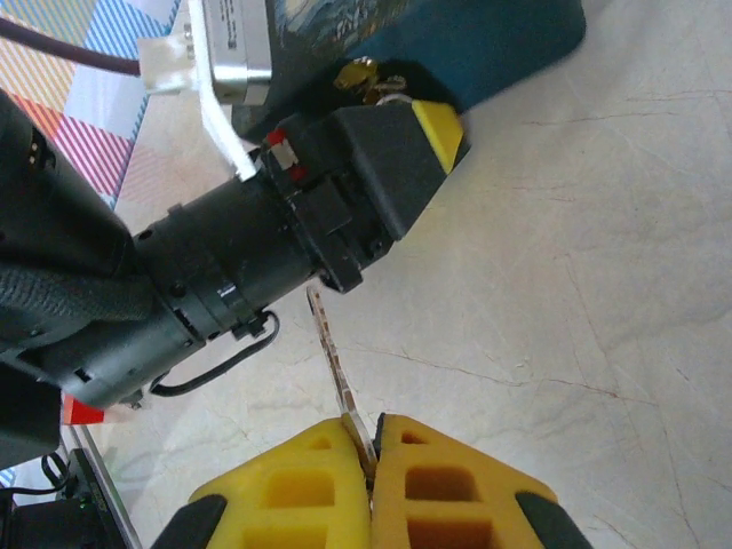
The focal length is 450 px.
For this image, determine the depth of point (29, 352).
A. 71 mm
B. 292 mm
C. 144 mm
C
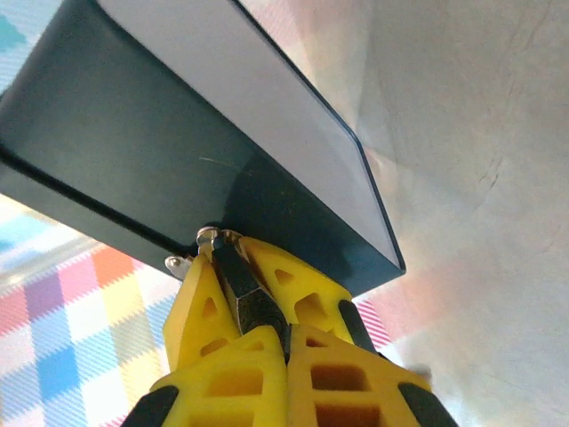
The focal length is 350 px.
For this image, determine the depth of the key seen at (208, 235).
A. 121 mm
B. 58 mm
A
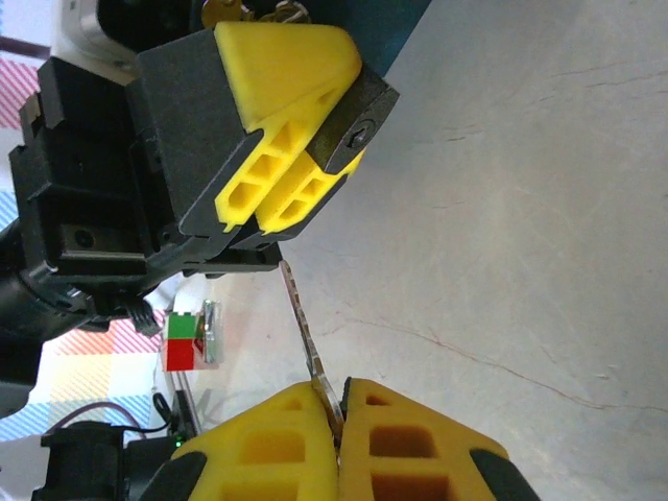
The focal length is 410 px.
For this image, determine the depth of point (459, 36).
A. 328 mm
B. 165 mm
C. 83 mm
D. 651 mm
B
